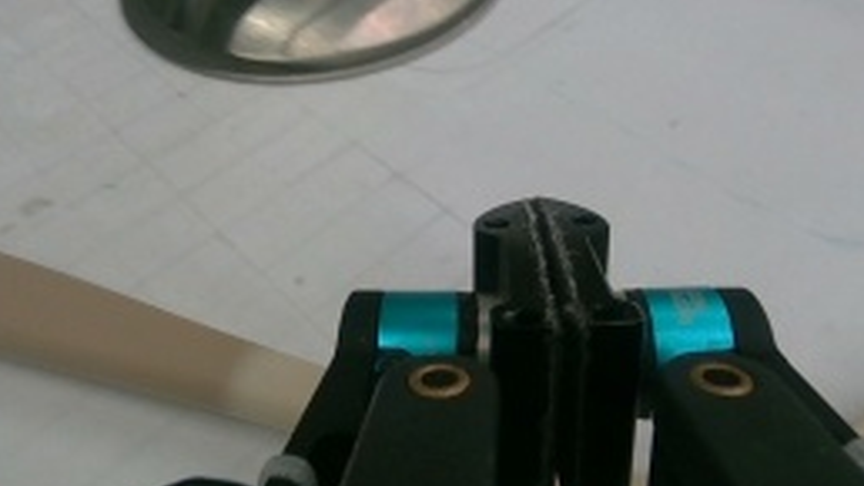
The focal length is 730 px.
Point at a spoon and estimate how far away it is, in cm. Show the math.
Position in the image: (51, 316)
Edge pixels: (53, 374), (84, 282)
Size in pixels = √((84 − 53)² + (374 − 282)²) = 97 px
Actual size ≈ 2.2 cm
Depth = focal length × actual size ÷ size in pixels = 730 × 2.2 ÷ 97 = 16.6 cm
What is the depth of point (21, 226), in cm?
20.0
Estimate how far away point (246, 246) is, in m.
0.193
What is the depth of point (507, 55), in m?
0.242
